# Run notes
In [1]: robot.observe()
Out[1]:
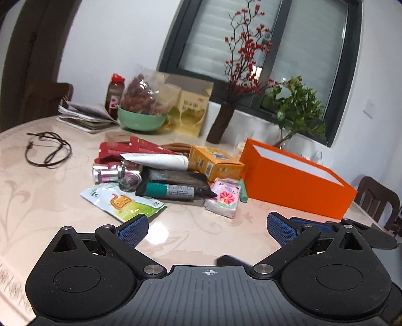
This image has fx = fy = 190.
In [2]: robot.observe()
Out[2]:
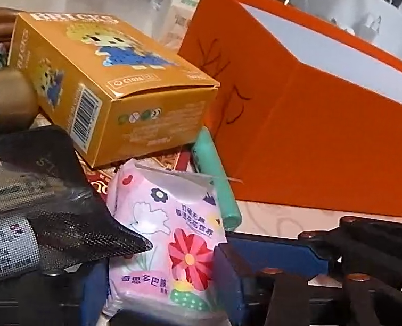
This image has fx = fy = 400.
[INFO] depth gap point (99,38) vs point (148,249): 7.0 centimeters.
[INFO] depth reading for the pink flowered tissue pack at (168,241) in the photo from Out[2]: 15.5 centimeters.
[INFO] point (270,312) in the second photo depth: 8.5 centimeters.
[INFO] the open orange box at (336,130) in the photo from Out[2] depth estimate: 22.2 centimeters.
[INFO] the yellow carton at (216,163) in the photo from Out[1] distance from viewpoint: 37.1 centimeters.
